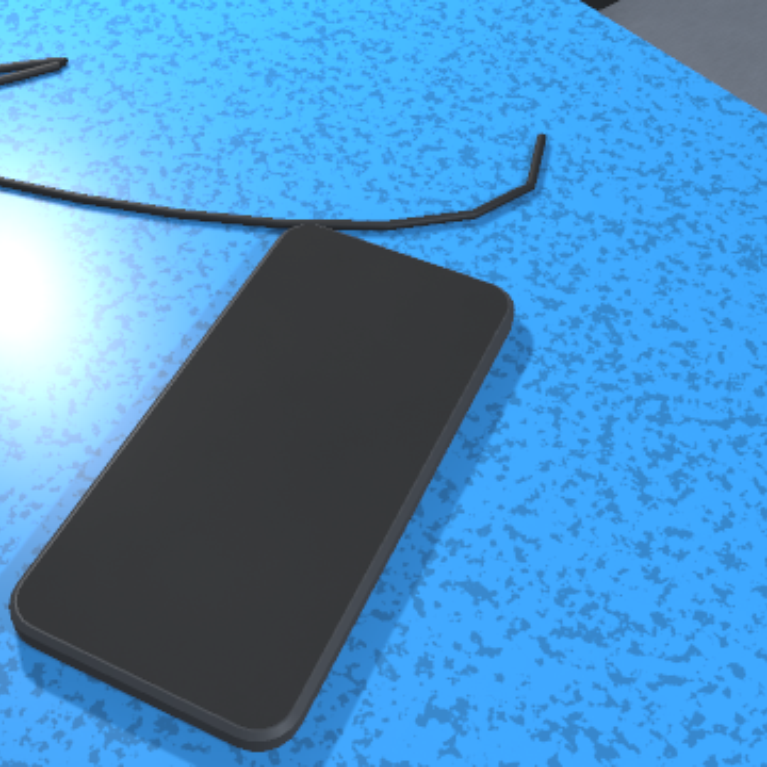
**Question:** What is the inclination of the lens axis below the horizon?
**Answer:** approx. 49°

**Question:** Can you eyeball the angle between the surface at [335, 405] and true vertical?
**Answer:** approx. 90°

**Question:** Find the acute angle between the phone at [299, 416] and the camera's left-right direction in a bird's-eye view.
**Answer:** approx. 66°

